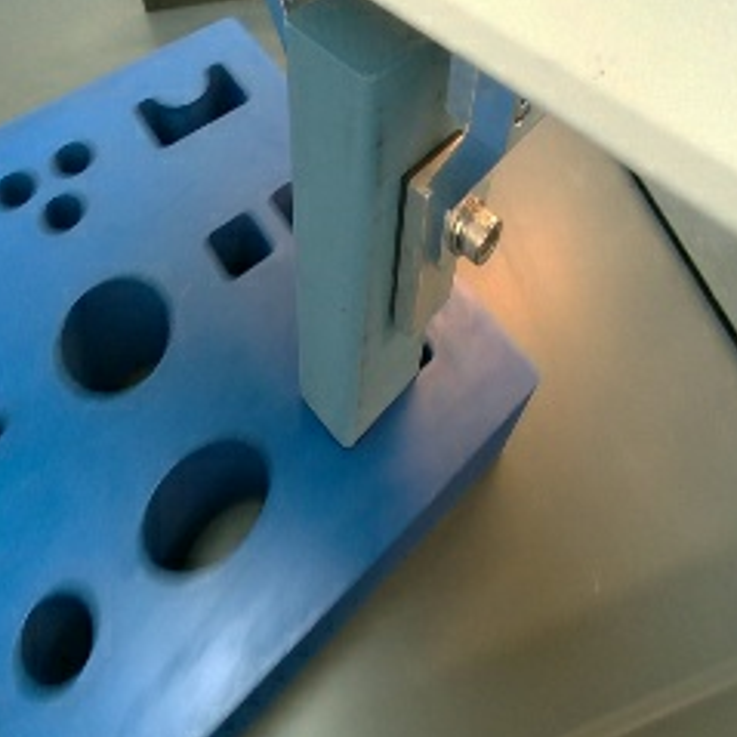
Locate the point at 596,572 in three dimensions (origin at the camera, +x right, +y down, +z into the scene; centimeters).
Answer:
(9.8, 6.6, 21.1)

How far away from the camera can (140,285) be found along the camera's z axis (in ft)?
0.64

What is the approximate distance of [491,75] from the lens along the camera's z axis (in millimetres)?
75

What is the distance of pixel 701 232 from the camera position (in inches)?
11.11

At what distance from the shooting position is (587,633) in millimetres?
201

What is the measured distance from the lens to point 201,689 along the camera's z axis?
13.8 cm

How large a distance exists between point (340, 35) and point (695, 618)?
0.722 feet

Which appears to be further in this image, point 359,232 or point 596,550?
point 596,550

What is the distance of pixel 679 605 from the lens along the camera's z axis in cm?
20.8

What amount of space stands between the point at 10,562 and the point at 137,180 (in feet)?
0.43

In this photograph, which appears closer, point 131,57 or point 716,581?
point 716,581

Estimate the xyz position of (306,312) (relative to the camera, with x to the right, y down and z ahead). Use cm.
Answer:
(-1.9, -1.3, 15.1)

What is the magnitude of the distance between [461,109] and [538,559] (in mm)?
158

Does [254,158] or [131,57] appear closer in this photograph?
[254,158]

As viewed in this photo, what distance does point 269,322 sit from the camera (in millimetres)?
189

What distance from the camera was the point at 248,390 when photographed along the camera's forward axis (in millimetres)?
177

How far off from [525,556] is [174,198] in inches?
7.67

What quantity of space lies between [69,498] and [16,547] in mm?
18

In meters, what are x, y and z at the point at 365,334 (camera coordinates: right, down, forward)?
(-0.001, -0.007, 0.141)

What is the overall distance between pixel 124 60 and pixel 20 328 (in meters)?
0.21

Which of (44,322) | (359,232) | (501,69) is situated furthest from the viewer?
(44,322)

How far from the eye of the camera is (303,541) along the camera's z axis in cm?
15.7

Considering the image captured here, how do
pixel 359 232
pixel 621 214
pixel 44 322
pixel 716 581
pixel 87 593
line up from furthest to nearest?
pixel 621 214, pixel 716 581, pixel 44 322, pixel 87 593, pixel 359 232
